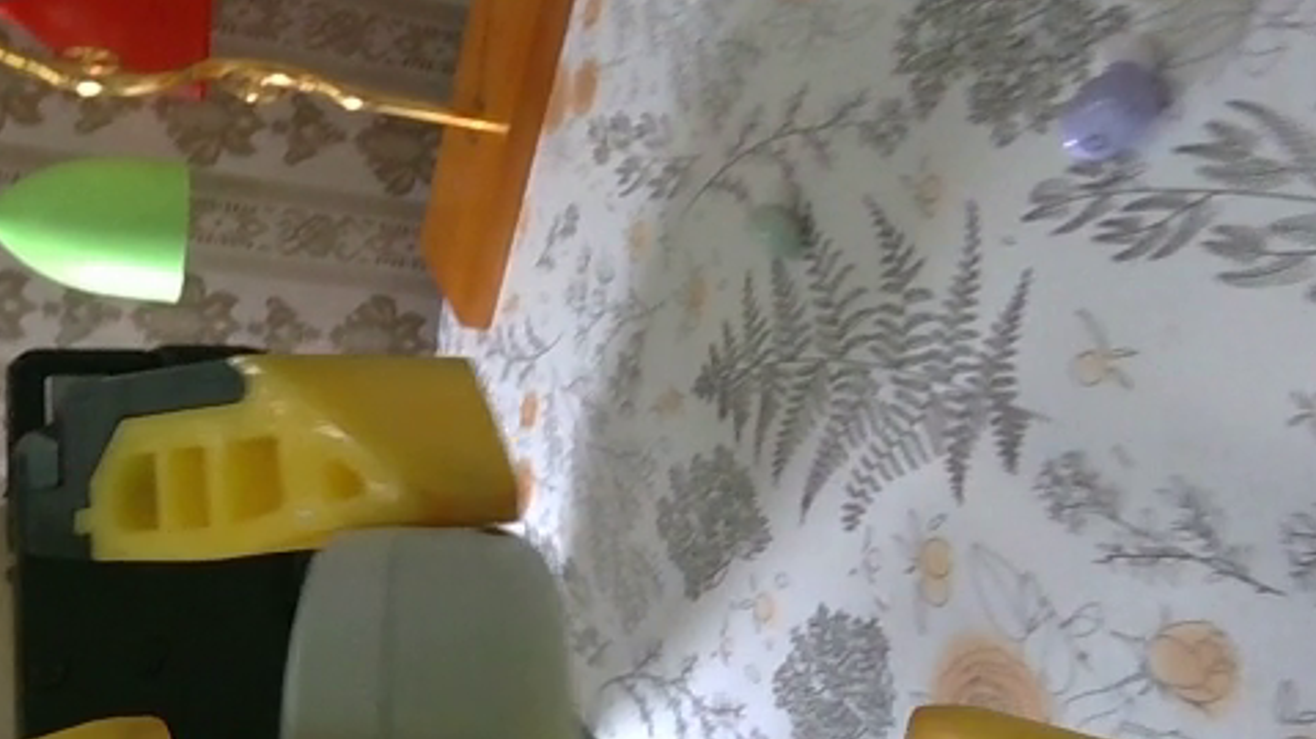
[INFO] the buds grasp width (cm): 1.6
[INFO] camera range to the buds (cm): 22.8
